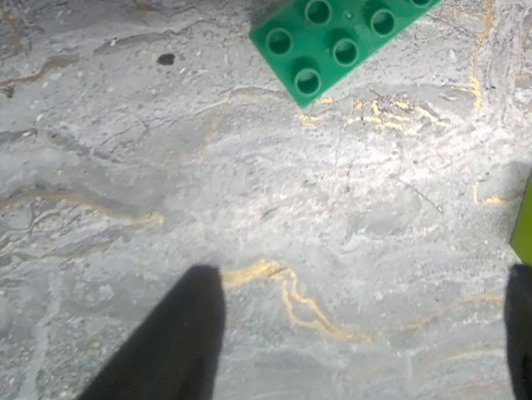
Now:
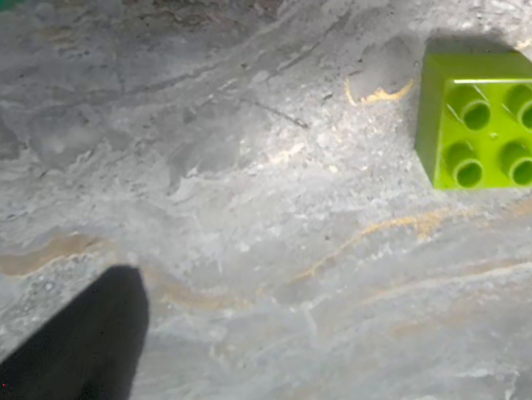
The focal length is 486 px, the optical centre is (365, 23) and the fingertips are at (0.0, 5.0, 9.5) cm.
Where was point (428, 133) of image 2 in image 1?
[528, 233]
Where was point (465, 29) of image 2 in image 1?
out of view
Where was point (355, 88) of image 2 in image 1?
[480, 191]
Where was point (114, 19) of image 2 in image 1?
[345, 116]
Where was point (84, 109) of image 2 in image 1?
[307, 172]
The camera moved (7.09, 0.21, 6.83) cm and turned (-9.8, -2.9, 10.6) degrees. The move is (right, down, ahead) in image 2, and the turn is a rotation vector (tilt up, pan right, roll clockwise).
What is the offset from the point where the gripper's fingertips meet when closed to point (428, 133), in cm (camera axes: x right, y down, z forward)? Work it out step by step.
In image 1: (528, 233)
Lens distortion: small
Without the rotation = (528, 233) rotated by (9.8, 2.9, -10.6) degrees = (574, 110)
Disparity in x = 574 - 428 = 146 px
Pixels from centre = 574 - 365 = 209 px
Depth = (focal length · move right - pixels from centre · move ahead) / disparity = (486 · 7.09 - 209 · 6.83) / 146 = (3445.74 - 1427.47) / 146 = 2018.27 / 146 = 13.8 cm
Right of the camera ≈ 1.8 cm
Down from the camera ≈ 2.9 cm
From the fingertips = (right, down, depth) - fingertips = (1.8, 2.9, 13.8) - (0.0, 5.0, 9.5) = (1.8, -2.1, 4.3) cm
Between the fingers? no
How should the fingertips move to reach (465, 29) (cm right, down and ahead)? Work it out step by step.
In image 1: out of view, so can't triangulate
Estimated depth ≈ 14.4 cm
Right of the camera = (x - centre x) · depth / focal length = (465 - 365) · 14.4 / 486 = 3.0 cm
Down from the camera = (y - centre y) · depth / focal length = (29 - 23) · 14.4 / 486 = 0.2 cm
From the fingertips = (right, down, depth) - fingertips = (3.0, 0.2, 14.4) - (0.0, 5.0, 9.5) = (3.0, -4.8, 4.9) cm
Between the fingers? no
